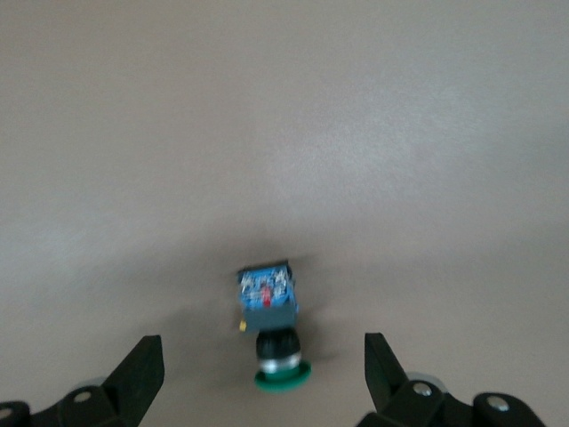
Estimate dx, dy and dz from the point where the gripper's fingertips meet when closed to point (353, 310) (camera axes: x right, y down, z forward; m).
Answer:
(0.057, 0.007, 0.076)

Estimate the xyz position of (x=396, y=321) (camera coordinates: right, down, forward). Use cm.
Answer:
(7.6, 7.4, 23.8)

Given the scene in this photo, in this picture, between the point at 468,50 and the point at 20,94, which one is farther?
the point at 20,94

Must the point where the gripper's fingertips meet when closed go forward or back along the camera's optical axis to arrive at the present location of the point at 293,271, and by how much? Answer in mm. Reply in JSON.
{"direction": "forward", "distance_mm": 77}

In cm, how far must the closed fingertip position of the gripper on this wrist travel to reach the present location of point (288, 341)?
5.8

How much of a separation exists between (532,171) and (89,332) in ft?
1.09

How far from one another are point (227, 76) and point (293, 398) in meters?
0.23

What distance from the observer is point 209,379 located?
0.25 m

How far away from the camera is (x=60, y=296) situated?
25.4 centimetres

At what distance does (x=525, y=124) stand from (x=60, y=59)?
32.7 cm

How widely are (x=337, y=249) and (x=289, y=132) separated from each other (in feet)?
0.29

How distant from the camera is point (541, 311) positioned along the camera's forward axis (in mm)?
231

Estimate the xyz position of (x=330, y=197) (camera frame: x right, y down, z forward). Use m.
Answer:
(0.030, -0.012, 0.237)

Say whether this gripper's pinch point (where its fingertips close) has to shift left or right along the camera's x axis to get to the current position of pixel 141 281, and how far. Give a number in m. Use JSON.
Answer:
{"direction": "left", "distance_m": 0.095}

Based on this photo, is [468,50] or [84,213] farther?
[84,213]

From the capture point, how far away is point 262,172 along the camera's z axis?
240 mm

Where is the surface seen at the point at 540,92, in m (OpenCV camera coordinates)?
(0.168, -0.081, 0.225)

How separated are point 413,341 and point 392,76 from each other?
182 millimetres

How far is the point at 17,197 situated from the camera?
253mm

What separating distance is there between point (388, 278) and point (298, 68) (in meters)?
0.16

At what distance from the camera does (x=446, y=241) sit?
9.18 inches

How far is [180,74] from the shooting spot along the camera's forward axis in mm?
241

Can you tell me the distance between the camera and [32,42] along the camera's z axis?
0.809ft

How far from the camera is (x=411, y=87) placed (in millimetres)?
230
